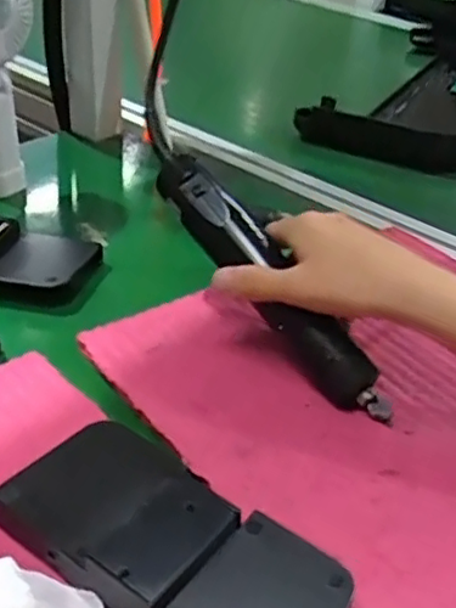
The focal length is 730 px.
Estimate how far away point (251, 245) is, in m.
0.444
